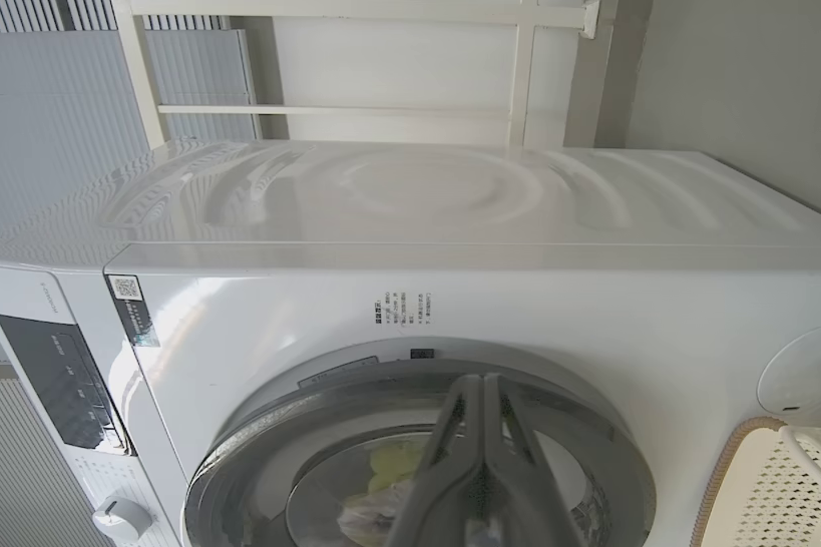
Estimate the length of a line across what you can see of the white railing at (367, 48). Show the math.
Real size ≈ 72.5 cm
Edges: (122, 48), (532, 48)
Size in pixels = 532 - 122 = 410 px
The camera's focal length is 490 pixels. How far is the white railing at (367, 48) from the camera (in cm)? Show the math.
Distance from the camera = focal length × real size / size in pixels = 490 × 72.5 / 410 = 86.6 cm
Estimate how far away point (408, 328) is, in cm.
39.4
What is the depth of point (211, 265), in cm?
36.5
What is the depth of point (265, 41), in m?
0.915
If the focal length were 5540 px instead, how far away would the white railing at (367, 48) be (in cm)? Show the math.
Distance from the camera = focal length × real size / size in pixels = 5540 × 72.5 / 410 = 979.6 cm
